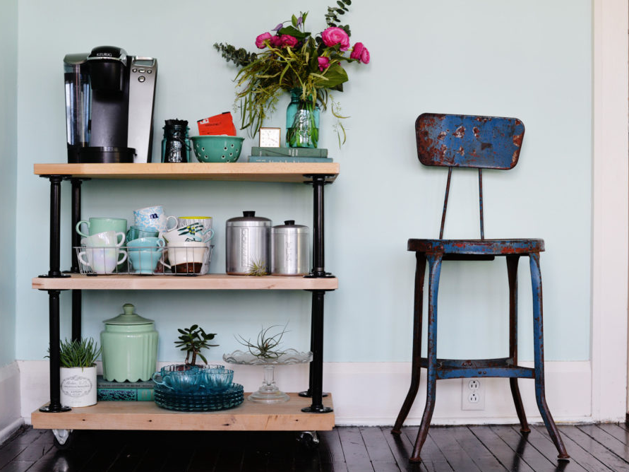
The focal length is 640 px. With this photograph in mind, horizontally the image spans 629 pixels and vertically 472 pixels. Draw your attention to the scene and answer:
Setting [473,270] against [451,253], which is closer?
[451,253]

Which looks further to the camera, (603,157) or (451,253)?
(603,157)

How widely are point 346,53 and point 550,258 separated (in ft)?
3.36

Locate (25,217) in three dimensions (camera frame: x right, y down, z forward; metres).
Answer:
(-0.99, -0.06, 2.21)

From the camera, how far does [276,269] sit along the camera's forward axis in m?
2.00

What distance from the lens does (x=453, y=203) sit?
2.27 m

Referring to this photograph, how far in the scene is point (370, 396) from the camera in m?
2.23

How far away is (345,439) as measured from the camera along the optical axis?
2058 mm

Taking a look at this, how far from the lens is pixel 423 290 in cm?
218

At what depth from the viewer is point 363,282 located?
2.25m

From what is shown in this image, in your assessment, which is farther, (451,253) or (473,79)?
(473,79)

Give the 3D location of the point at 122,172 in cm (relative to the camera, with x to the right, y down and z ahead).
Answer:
(-58, -19, 194)

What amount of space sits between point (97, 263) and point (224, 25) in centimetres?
92

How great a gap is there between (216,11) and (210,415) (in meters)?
1.34

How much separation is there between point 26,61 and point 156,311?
38.0 inches

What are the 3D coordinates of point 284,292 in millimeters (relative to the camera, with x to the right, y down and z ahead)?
(-103, 195, 2239)

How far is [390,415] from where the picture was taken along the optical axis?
7.31 feet

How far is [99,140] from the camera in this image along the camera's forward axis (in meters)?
2.02

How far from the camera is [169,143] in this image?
2.07m

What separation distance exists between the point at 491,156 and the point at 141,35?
1278mm

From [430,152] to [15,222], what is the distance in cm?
144
